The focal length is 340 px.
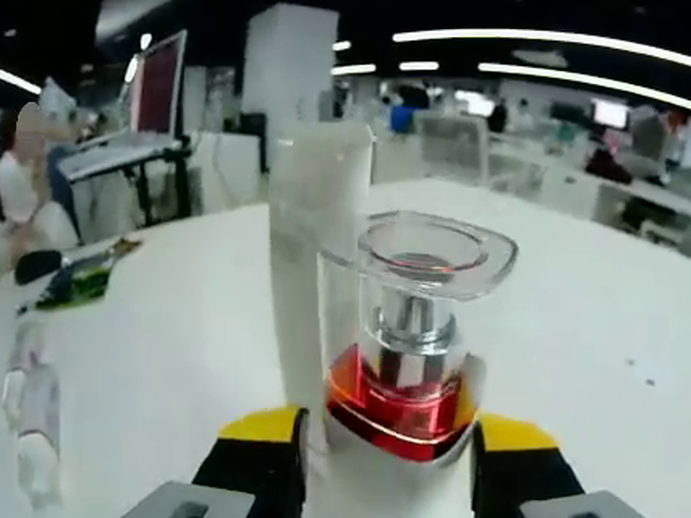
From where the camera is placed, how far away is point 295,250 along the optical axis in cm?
12.3

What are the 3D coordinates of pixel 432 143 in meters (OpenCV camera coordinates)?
(0.479, -0.653, 1.803)

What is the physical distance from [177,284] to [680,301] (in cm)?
72.1

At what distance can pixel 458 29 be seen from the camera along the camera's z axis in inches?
141.95

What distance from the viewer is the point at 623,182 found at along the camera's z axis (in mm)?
1581

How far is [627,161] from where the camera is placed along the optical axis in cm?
222.0

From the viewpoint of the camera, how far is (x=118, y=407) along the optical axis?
0.206m

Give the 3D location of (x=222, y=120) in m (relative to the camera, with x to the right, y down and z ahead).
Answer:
(-1.610, -1.733, 3.926)

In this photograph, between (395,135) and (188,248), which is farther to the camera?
(395,135)

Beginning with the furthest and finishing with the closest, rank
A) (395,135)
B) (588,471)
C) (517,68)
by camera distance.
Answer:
(517,68) > (395,135) > (588,471)

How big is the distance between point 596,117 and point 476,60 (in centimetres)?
175.0

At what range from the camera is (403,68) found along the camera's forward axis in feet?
13.805

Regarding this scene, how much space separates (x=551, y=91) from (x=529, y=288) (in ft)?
14.444

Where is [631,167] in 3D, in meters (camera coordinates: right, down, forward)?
(2.542, -0.842, 2.209)

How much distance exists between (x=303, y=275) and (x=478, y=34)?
15.726 ft

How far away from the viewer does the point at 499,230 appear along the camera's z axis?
1.932ft

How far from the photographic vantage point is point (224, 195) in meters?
1.958

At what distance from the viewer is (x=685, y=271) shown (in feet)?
1.444

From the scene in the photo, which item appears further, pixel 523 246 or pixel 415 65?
pixel 415 65

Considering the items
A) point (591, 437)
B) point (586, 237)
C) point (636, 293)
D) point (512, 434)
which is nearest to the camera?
point (512, 434)

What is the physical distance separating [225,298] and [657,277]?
0.675 meters

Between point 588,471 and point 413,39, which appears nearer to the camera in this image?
point 588,471

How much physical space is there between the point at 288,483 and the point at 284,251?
0.084 metres
